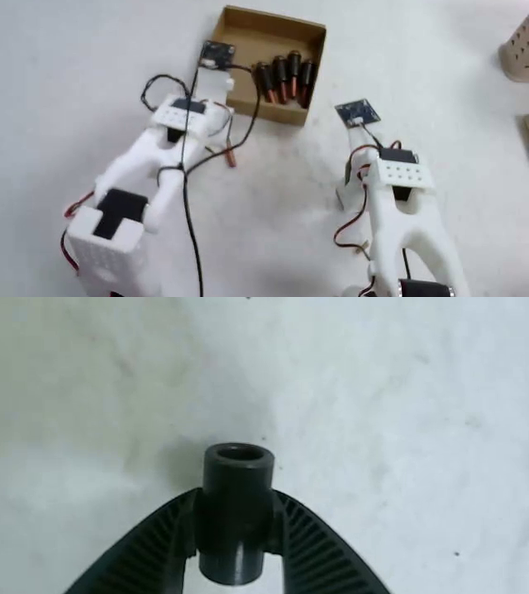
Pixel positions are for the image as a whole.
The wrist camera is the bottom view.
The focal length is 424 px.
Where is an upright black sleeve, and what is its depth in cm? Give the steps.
Location: (236, 509)
Edges: (239, 443), (239, 584)
Size in the image = 584 - 443 = 141 px
Physical size ~ 3.9 cm
Depth = focal length * physical size / size in the image = 424 * 3.9 / 141 = 11.7 cm
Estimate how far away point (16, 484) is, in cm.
13.2
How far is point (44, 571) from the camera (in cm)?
14.3
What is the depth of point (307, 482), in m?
0.13
